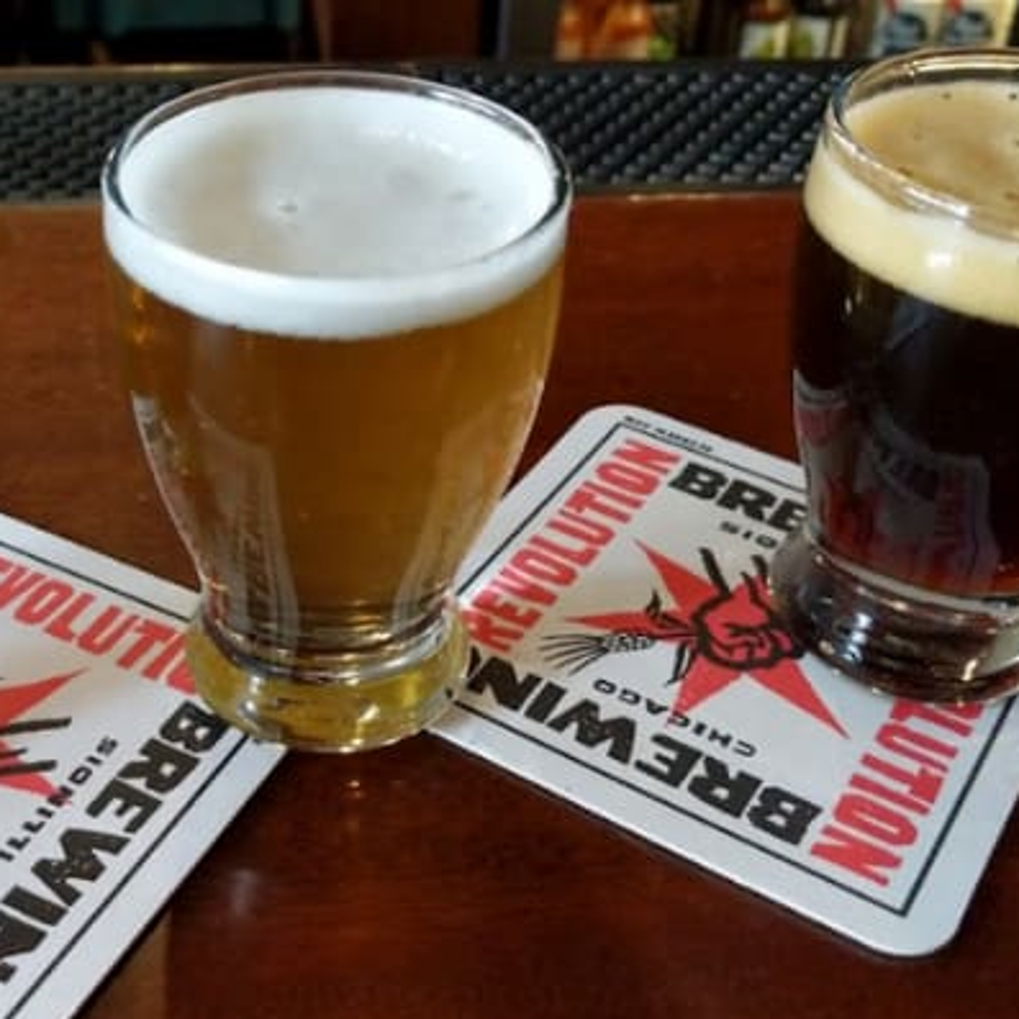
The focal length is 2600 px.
What distance is the glass rim at pixel [352, 83] from the camera at?
a: 13.5 centimeters
b: 22.6 centimeters
c: 37.8 centimeters
d: 8.0 centimeters
c
Guess how far the paper coaster at pixel [717, 691] is from the lens.
a: 17.7 centimeters
b: 38.1 centimeters
b
how long is the thing, the beer glass at pixel [334, 376]
a: 19.2 centimeters
b: 4.4 centimeters
c: 40.3 centimeters
d: 9.2 centimeters
d
distance camera the beer glass at pixel [334, 376]
a: 15.3 centimeters
b: 72.6 centimeters
c: 33.3 centimeters
c
Judging true size rather than image size, which is larger, the paper coaster at pixel [717, 691] or the foam head on beer at pixel [332, 214]?
a: the paper coaster
b: the foam head on beer
a
How far does the camera sit from the foam head on beer at pixel [332, 214]?
a: 35.3 centimeters
b: 18.2 centimeters
a
